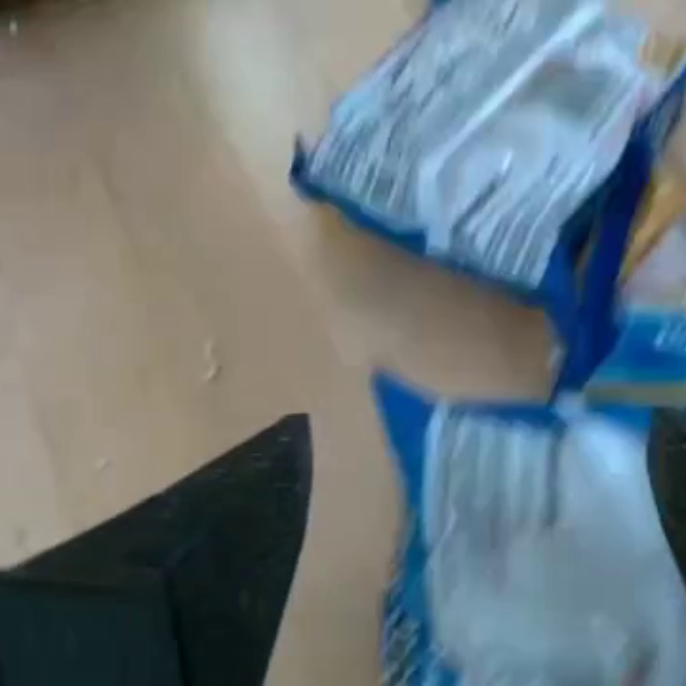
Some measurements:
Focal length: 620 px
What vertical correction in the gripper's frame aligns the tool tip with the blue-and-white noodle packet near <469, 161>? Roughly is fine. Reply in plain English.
The gripper's vertical error to the blue-and-white noodle packet near <469, 161>, expressed in its own frame, is 4cm up.
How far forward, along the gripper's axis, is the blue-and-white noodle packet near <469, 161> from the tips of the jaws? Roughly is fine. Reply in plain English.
The remaining forward travel before the fingers are even with the blue-and-white noodle packet near <469, 161> is 9cm.
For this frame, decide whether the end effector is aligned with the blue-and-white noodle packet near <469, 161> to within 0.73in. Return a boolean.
false
